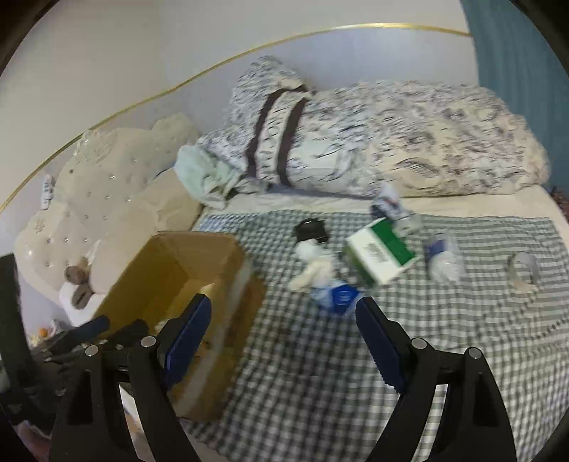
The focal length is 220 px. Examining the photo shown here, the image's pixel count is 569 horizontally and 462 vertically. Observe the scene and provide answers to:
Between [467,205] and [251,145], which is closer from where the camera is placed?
[467,205]

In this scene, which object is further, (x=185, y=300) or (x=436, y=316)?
(x=185, y=300)

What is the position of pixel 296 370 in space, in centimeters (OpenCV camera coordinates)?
(1.8, 19.3, 28.2)

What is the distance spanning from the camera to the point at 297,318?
1.146ft

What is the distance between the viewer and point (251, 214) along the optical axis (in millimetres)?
621

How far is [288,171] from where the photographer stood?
54.7cm

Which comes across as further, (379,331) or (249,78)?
(249,78)

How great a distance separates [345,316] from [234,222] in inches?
16.24

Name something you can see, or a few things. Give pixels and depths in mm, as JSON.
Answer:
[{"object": "green box", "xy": [382, 251], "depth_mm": 302}]

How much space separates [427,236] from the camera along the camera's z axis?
15.48 inches

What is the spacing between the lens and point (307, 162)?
52.0cm

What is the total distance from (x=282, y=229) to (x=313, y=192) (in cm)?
18.4

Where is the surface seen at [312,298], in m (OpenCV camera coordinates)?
(0.047, 0.100, 0.357)

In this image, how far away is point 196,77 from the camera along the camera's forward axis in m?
1.171

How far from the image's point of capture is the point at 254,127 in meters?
0.565

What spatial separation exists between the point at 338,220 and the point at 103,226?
1210 mm

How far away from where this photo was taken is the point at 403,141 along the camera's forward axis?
0.448 metres

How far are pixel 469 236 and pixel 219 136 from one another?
0.752 metres
